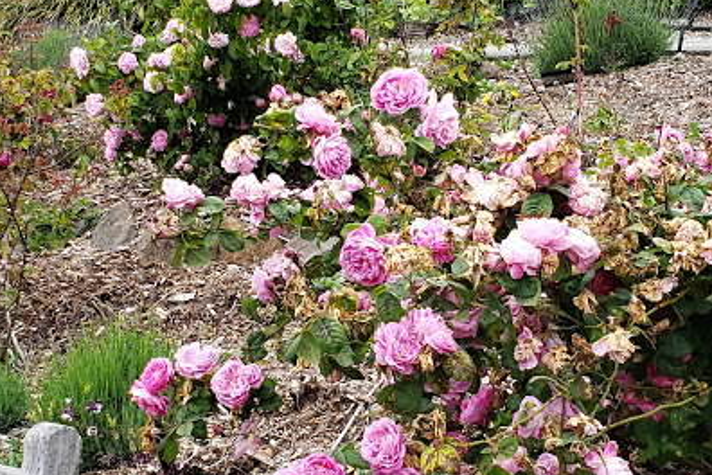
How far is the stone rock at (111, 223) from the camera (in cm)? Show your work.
Edges: (115, 203), (115, 249)
True span: about 20.9 cm
Span in pixels = 249 - 203 = 46 px
Focal length: about 1130 px
Depth = focal length * true span / span in pixels = 1130 * 20.9 / 46 = 513.4 cm
